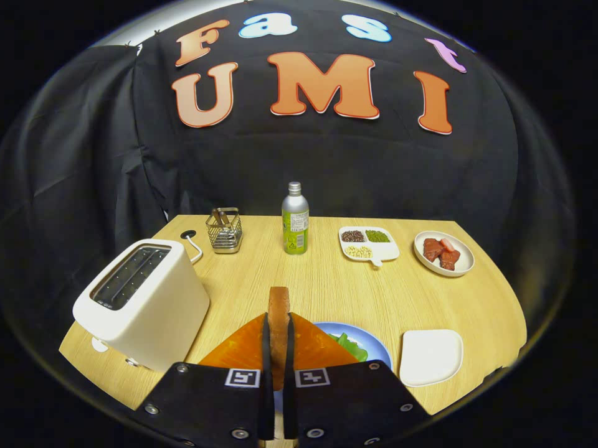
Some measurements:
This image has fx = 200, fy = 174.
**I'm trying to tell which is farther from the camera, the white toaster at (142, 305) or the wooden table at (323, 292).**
The wooden table

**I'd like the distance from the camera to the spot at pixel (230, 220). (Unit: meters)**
Roughly 0.549 m

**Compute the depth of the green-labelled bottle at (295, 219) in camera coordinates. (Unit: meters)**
Roughly 0.485 m

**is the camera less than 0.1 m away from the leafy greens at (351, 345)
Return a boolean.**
False

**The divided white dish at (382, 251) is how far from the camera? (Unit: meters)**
Roughly 0.523 m

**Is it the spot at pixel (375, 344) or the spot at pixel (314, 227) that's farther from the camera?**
The spot at pixel (314, 227)

